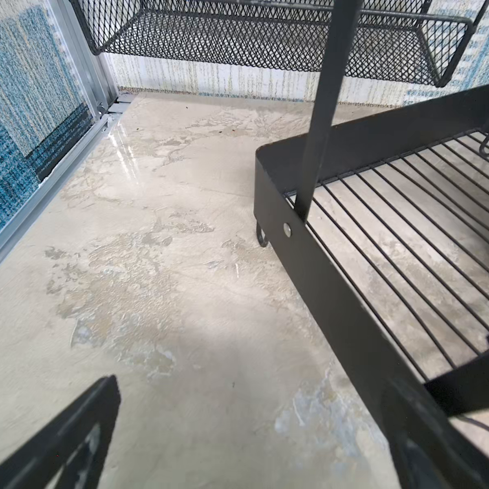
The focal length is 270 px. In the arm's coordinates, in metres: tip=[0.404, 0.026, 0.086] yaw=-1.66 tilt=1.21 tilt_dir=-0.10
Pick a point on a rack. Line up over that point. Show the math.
Rack: pixel (408, 43)
Going straight down, the gripper lands at: (249, 430)
Offset right in the picture ≈ 0.158 m
Offset up in the picture ≈ 0.285 m
Picture right, in the arm's axes = (cos(yaw), sin(yaw)) = (cos(-1.66), sin(-1.66)) = (-0.089, -0.996)
Picture up, in the arm's axes = (-sin(yaw), cos(yaw)) = (0.996, -0.089)
Move = offset right × picture right + offset up × picture up = 0.158 × (-0.089, -0.996) + 0.285 × (0.996, -0.089) = (0.270, -0.183) m
Goal = tip + move = (0.404, 0.026) + (0.270, -0.183) = (0.674, -0.157) m
Length of the move = √(0.270² + (-0.183)²) = 0.326 m
Lined up before the move (within 0.02 m)? 0.326 ≥ 0.02, so no
